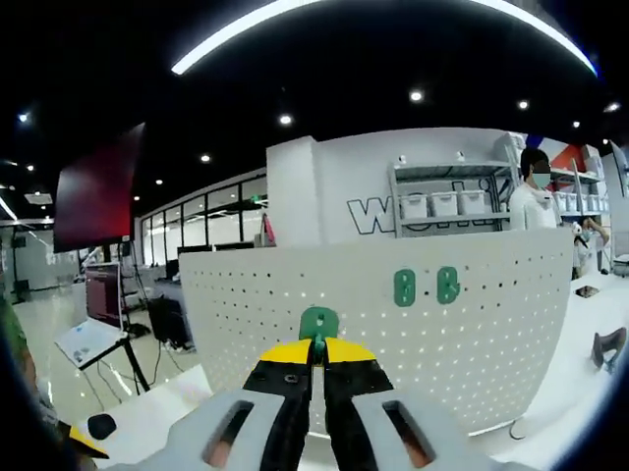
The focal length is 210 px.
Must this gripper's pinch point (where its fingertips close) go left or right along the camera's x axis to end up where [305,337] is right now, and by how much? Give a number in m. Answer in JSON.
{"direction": "left", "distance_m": 0.020}

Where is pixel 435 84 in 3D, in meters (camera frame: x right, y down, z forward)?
(1.464, -1.962, 1.698)

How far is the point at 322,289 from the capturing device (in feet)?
0.84

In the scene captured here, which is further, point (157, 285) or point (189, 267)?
point (157, 285)

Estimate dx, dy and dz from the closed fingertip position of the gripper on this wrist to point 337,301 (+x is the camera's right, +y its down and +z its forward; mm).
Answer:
(13, 18, 121)

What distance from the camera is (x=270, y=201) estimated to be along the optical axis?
2707mm

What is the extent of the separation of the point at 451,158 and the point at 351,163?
139.2 cm

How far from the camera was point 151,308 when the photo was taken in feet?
6.12

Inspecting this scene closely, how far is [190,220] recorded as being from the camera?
14.181 ft

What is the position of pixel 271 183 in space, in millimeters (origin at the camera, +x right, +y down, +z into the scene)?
(-628, -799, 2703)

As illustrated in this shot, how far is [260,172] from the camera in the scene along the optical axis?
11.699ft

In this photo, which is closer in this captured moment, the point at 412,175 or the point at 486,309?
the point at 486,309

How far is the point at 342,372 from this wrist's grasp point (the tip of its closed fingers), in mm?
56

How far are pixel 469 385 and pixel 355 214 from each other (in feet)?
8.14

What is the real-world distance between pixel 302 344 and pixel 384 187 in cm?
262.4

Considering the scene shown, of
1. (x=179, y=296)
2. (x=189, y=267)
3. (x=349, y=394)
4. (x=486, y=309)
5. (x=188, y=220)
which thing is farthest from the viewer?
(x=188, y=220)

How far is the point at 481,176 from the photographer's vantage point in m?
1.97

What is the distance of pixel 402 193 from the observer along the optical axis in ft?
7.87

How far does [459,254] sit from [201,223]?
487.7 centimetres

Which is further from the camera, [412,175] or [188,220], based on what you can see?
[188,220]

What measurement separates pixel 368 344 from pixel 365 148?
276.2 centimetres

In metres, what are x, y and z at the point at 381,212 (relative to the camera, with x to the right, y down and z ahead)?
(0.792, -0.373, 2.472)

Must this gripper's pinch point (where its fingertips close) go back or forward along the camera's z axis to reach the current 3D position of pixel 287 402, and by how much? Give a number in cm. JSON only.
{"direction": "back", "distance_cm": 7.5}

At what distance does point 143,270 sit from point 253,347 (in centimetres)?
519.5

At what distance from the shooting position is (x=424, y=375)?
210 millimetres

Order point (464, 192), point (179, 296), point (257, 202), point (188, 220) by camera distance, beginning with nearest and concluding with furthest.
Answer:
1. point (464, 192)
2. point (179, 296)
3. point (257, 202)
4. point (188, 220)

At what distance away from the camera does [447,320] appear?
201 millimetres
